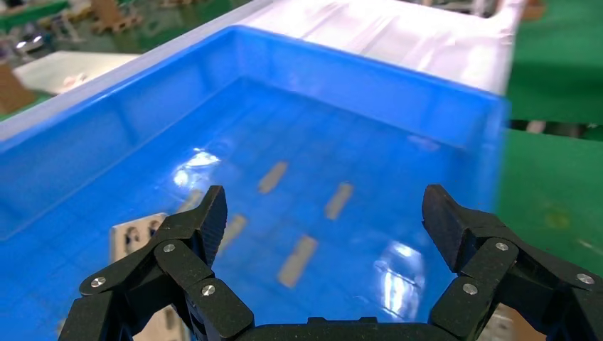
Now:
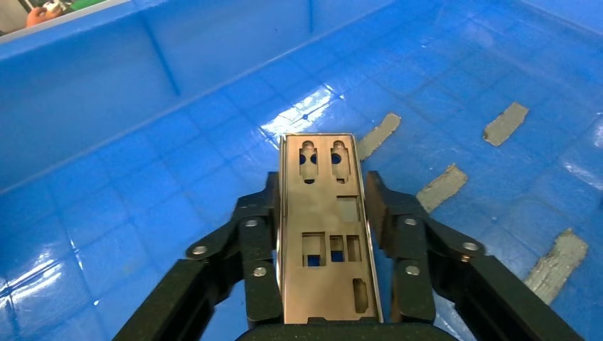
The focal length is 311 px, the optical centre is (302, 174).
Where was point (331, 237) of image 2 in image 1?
hidden
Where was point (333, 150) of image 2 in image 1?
[152, 228]
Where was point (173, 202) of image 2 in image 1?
[22, 303]
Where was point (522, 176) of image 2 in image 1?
[280, 210]
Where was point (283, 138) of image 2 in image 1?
[114, 228]
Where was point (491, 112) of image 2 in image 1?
[263, 172]
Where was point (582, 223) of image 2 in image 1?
[313, 229]
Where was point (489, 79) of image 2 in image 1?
[262, 150]
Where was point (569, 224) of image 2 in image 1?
[306, 232]
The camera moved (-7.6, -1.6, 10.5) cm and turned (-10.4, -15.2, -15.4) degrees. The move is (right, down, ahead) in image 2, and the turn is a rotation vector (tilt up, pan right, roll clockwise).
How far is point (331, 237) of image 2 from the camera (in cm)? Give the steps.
Same point in image 1: hidden, so can't triangulate
Depth by eye ≈ 16.1 cm
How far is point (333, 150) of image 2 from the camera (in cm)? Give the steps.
Same point in image 1: (152, 228)
Lens distortion: small
With the camera's turn undone = (152, 228) rotated by (10.4, 15.2, 15.4) degrees = (243, 142)
Disparity in x = 243 - 333 = -90 px
Pixels from centre = 243 - 302 = -59 px
Depth = (focal length × move right - pixels from centre × move ahead) / disparity = (311 × (-7.6) - (-59) × 10.5) / (-90) = (-2363.6 - (-619.5)) / (-90) = -1744.1 / (-90) = 19.4 cm
